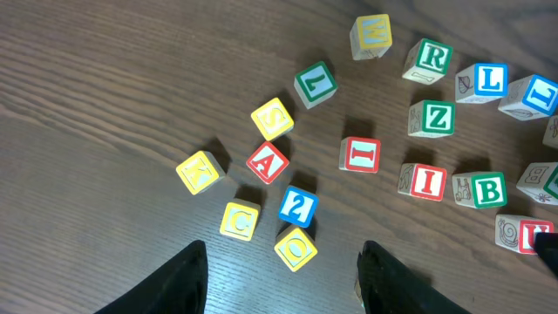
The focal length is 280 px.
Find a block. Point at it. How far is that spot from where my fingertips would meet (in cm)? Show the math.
Where the fingertips would meet: at (278, 257), depth ≈ 9.5 cm
Block: at (529, 103), depth ≈ 25.6 cm
Ahead = object depth - fingertip depth = 25.6 - 9.5 = 16.1 cm
Right of the fingertips ≈ 22.8 cm
Down from the fingertips ≈ -8.3 cm
Straight-line distance = sqrt(ahead^2 + right^2 + down^2) = sqrt(16.1^2 + 22.8^2 + (-8.3)^2) = 29.1 cm
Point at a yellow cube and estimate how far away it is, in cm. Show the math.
Pixel: (272, 118)
Opposite edges: (263, 105), (282, 134)
Apparent size = sqrt((282 - 263)^2 + (134 - 105)^2) = 35 px
True size ≈ 3.1 cm
Distance = focal length * true size / apparent size = 280 * 3.1 / 35 = 24.8 cm
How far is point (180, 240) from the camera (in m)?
0.286
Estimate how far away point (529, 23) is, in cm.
28.9
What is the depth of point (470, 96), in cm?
26.4
